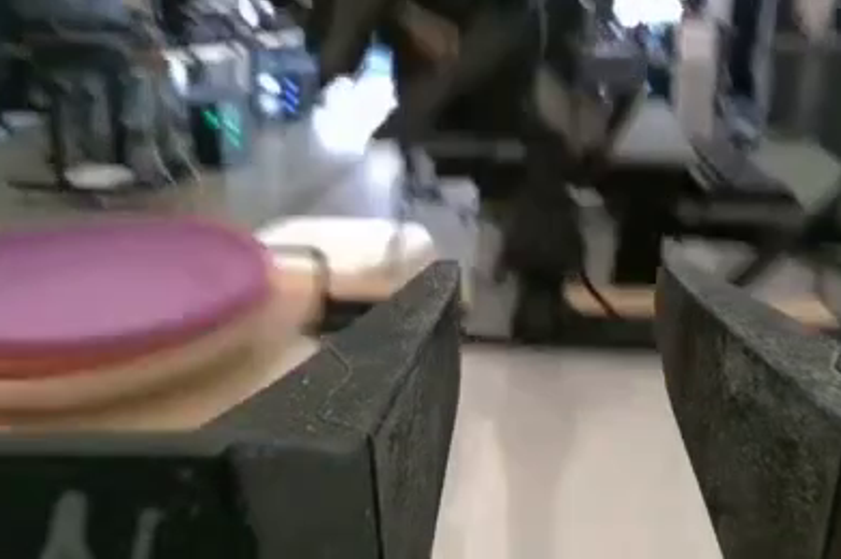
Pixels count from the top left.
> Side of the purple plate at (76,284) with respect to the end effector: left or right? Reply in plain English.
Relative to my fingers, the purple plate at (76,284) is on my left.
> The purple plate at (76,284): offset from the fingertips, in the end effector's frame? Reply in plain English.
The hand-frame displacement from the fingertips to the purple plate at (76,284) is 27.4 centimeters left, 15.4 centimeters down and 28.5 centimeters forward.
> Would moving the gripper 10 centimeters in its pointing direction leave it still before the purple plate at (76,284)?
yes
